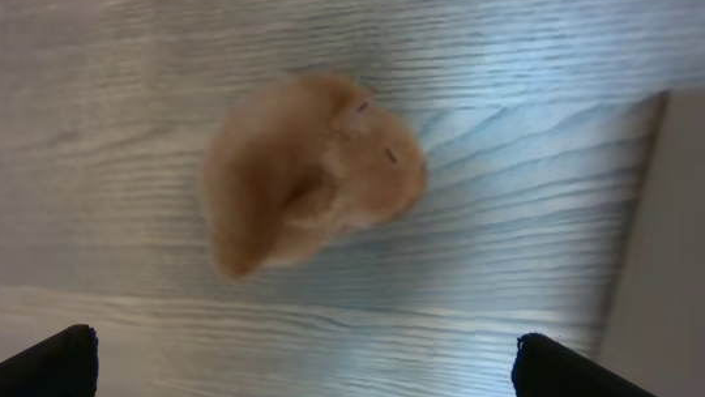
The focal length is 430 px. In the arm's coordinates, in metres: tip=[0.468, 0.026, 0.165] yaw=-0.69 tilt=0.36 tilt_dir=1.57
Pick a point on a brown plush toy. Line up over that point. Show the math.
Brown plush toy: pixel (308, 175)
Where the gripper would land: (362, 225)
Error right in the picture ≈ -0.024 m
Error up in the picture ≈ 0.024 m
Picture right, in the arm's axes = (cos(yaw), sin(yaw)) = (cos(-0.69), sin(-0.69)) = (0.771, -0.637)
Picture up, in the arm's axes = (-sin(yaw), cos(yaw)) = (0.637, 0.771)
Move = error right * picture right + error up * picture up = -0.024 * (0.771, -0.637) + 0.024 * (0.637, 0.771) = (-0.003, 0.034) m
Goal = tip + move = (0.468, 0.026) + (-0.003, 0.034) = (0.465, 0.060) m
Distance to move = sqrt((-0.003)^2 + 0.034^2) = 0.034 m
Lined up to begin with (within 0.02 m)? 0.034 >= 0.02, so no
